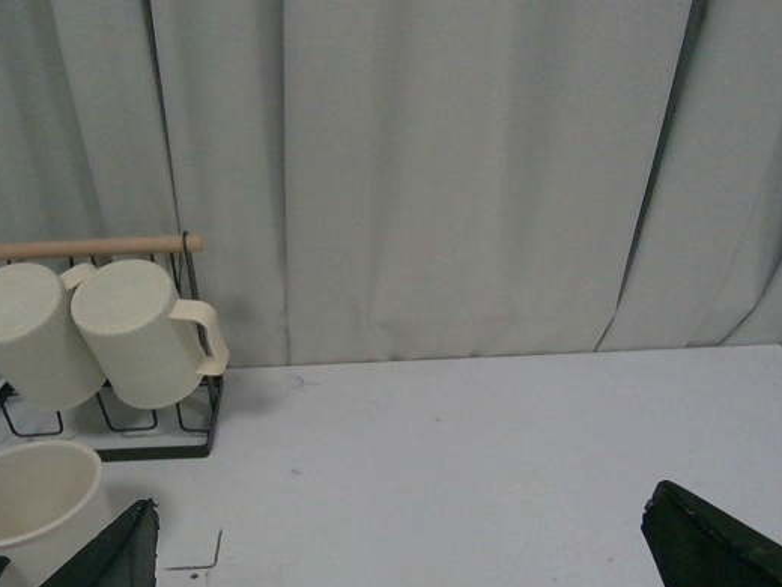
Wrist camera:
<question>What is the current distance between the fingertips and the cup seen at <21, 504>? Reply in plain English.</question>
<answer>Estimated at 15.2 inches.</answer>
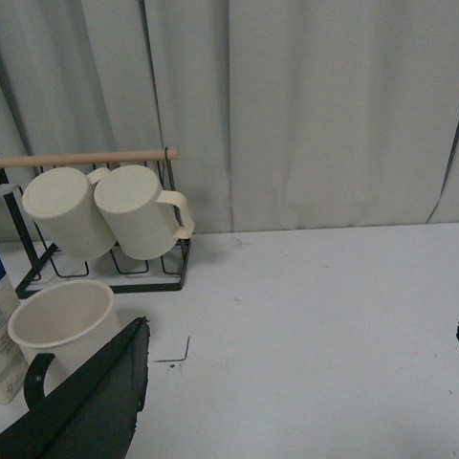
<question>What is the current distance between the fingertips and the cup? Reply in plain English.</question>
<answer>Estimated at 15.4 inches.</answer>
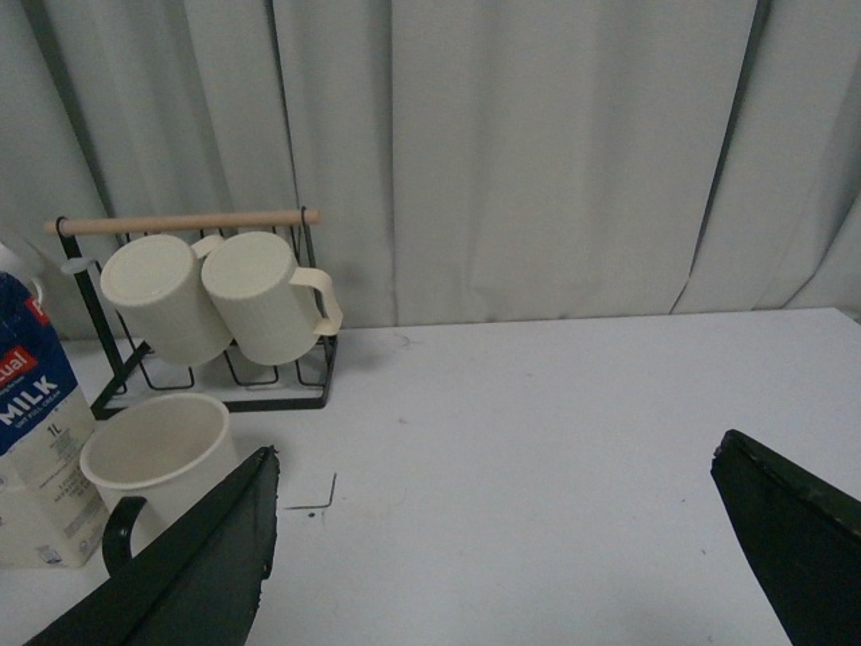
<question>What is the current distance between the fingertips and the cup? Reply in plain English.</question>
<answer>Estimated at 15.3 inches.</answer>
